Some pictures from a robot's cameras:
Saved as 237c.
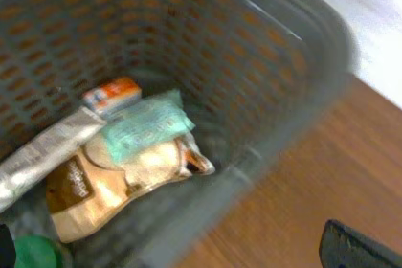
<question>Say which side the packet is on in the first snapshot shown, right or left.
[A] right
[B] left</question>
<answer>[B] left</answer>
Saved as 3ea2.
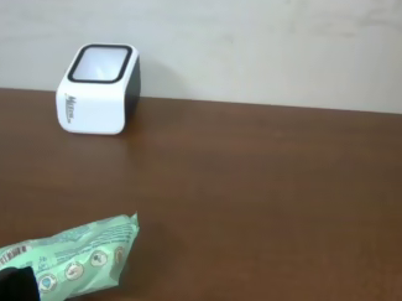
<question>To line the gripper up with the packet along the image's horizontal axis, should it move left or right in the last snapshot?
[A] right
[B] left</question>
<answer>[B] left</answer>
